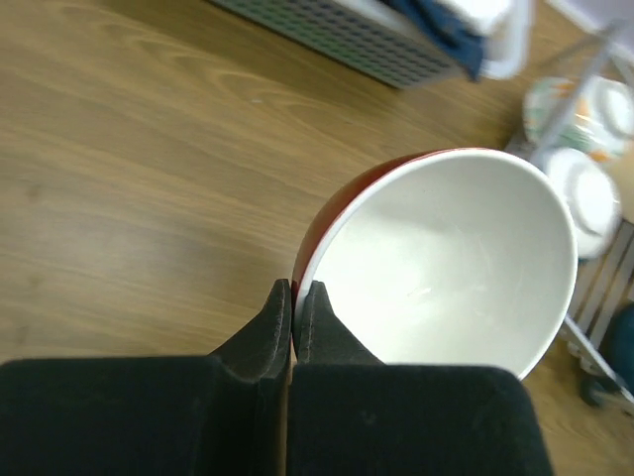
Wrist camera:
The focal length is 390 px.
### Which of the two, pixel (27, 352) or pixel (601, 304), is further from the camera?
Pixel (601, 304).

### If you measured straight from pixel (243, 358) to pixel (601, 304) with a ruler, what would you get? I need it in centimetres.
52.5 cm.

### Between pixel (547, 225) and pixel (116, 229), which is further from where the shot was taken?
Pixel (116, 229).

### What depth would a depth sensor at the camera report for pixel (508, 56)? I need it in centimetres.
29.7 cm.

### Q: distance between pixel (547, 225) and pixel (116, 36)? I need it in centimetres.
30.6 cm.

### Would you say pixel (116, 36) or pixel (243, 358) is farther from the camera?
Pixel (116, 36).

